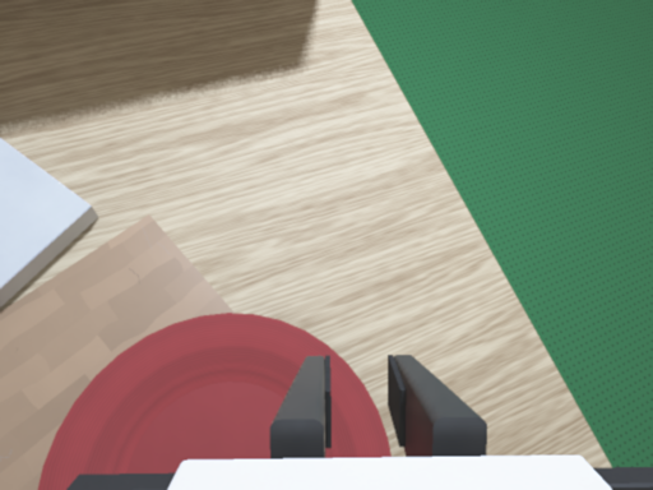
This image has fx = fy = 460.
- Under 10 cm from the camera, the plate at column 203, row 401? Reply YES or NO.
- NO
- Under 350 cm from the camera, the point at column 554, row 86? Reply YES or NO.
- YES
- Under 16 cm from the camera, the point at column 232, row 442? Reply YES or NO.
- NO
- Under 10 cm from the camera, the point at column 135, row 433? Reply YES or NO.
- NO
- Under 100 cm from the camera, the point at column 422, row 314? Reply YES or NO.
- YES
